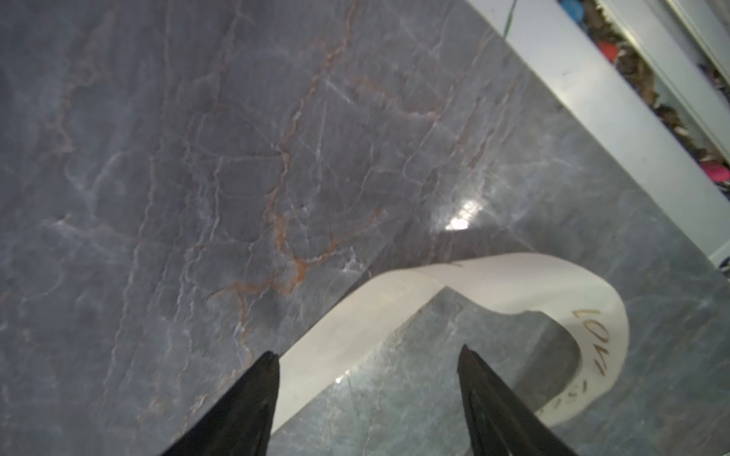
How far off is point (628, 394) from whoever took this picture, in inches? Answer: 4.9 inches
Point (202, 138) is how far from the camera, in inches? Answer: 3.2 inches
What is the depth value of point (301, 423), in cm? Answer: 12.6 centimetres
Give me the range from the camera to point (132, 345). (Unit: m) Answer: 0.108 metres
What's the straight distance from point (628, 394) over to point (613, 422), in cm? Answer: 1.9 centimetres
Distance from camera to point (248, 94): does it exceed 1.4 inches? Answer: yes
